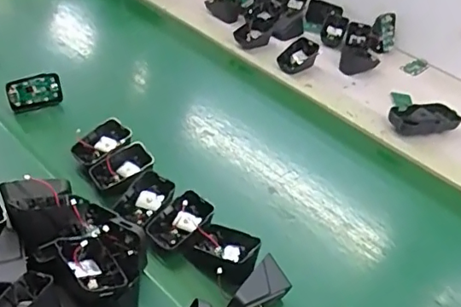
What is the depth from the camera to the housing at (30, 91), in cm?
69.8
